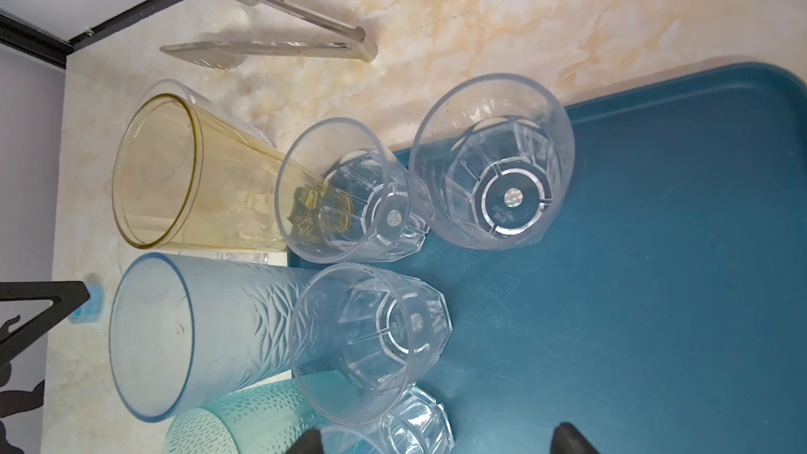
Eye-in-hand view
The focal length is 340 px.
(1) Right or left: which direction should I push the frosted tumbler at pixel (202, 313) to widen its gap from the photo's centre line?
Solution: left
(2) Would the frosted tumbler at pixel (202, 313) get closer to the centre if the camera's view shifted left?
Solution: yes
